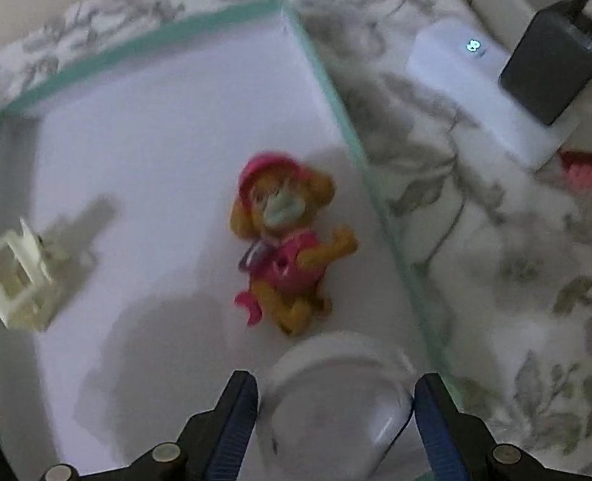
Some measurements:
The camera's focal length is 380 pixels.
**Estimate the distance from the camera to the spot at pixel (x=369, y=368).**
11.6 cm

**What's the as-the-crow-flies distance from the spot at pixel (x=490, y=473) to the spot at pixel (x=369, y=368)?**
5.7 cm

**I want to know how far the spot at pixel (x=78, y=330) is from the camera.**
17.3 cm

**The spot at pixel (x=490, y=473) is it farther from camera than the spot at pixel (x=283, y=272)? Reply YES or NO.**
NO

**Does the gap between the lens and the spot at pixel (x=8, y=278) exceed 30 cm? Reply YES or NO.**
NO

**Is the spot at pixel (x=255, y=272) more distant from the camera than 30 cm? Reply YES or NO.**
NO

**What's the camera's distance to the spot at pixel (x=357, y=58)?**
23.6 cm

